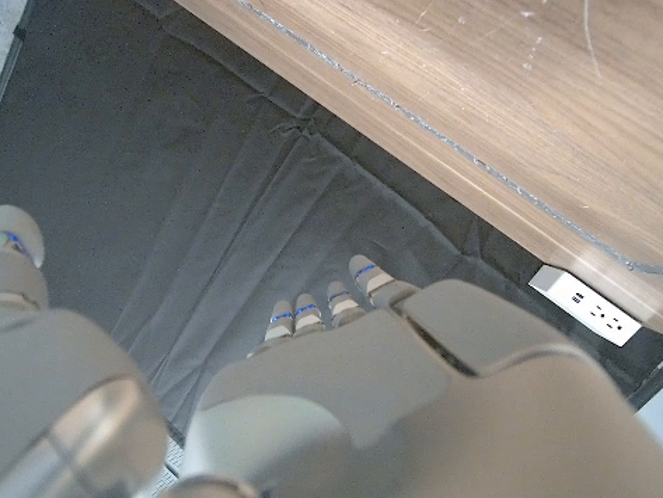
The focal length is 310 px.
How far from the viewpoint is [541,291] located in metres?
0.608

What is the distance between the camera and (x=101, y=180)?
72.8 cm

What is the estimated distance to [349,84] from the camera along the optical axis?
425 mm

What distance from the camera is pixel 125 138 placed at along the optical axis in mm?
711

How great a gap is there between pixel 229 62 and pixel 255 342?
57.8 centimetres

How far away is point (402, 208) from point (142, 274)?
634 mm

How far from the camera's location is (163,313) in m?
0.738

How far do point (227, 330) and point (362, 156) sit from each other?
0.471m

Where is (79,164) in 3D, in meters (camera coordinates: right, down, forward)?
(-0.644, -0.197, 0.732)

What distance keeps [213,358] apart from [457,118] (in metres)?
0.683

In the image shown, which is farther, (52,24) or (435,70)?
(52,24)

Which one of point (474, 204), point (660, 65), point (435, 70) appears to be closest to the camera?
point (660, 65)

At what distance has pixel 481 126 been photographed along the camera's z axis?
0.301 m

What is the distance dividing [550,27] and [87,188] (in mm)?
922

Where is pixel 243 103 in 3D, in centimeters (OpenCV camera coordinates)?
(-19.6, -29.2, 67.2)

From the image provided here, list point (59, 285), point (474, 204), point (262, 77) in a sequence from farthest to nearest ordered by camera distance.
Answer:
point (59, 285)
point (262, 77)
point (474, 204)

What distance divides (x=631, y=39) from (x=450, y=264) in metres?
0.529

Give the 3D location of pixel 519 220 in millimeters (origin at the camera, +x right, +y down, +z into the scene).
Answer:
(271, -37, 498)

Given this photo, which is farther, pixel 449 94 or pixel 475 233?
pixel 475 233

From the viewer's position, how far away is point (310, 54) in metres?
0.417

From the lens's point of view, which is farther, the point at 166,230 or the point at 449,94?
the point at 166,230

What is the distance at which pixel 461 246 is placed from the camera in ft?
2.129

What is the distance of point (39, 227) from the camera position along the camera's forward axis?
76.1cm
